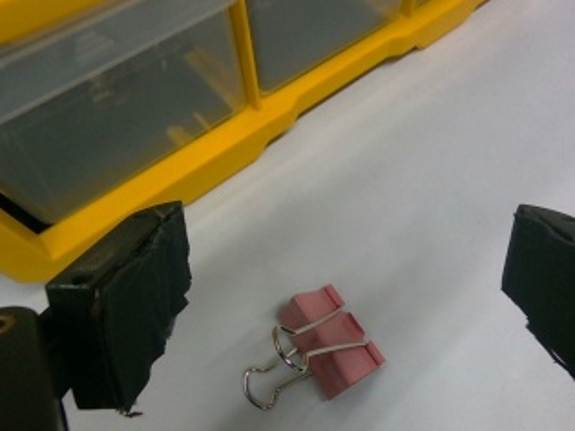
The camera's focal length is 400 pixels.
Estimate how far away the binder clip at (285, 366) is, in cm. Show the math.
Physical span ≈ 5.6 cm
Endpoints: (247, 394), (355, 318)
Span in the image = √((355 − 247)² + (394 − 318)²) = 132 px
Depth = focal length × physical span / span in the image = 400 × 5.6 / 132 = 17.0 cm
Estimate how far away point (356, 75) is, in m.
0.25
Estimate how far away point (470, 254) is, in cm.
19.9
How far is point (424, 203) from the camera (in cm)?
21.3
